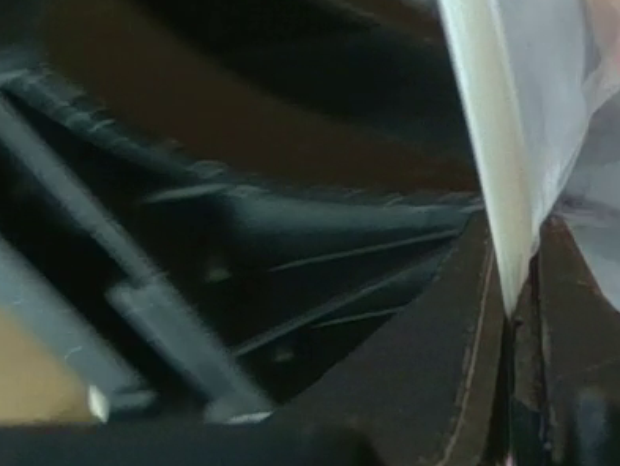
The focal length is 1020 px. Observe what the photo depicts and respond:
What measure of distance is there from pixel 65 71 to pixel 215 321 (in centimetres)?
5.5

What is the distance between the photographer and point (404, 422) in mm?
78

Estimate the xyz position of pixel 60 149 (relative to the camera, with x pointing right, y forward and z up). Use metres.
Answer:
(-0.032, 0.143, 0.012)

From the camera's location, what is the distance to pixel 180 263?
16.4cm

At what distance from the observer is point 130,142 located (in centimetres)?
14.0

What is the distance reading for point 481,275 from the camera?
0.372 ft

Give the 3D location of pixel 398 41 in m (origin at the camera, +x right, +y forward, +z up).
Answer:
(0.016, 0.180, 0.034)

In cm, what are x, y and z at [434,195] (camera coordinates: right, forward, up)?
(2.1, 16.8, 0.6)

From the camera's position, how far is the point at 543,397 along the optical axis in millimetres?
82

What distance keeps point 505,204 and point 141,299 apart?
0.219ft

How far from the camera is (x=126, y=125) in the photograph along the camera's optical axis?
0.139 metres

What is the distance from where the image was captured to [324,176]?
16.0 centimetres

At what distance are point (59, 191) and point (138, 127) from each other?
0.017 meters

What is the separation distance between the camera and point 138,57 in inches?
5.67

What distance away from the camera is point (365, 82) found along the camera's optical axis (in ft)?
0.609
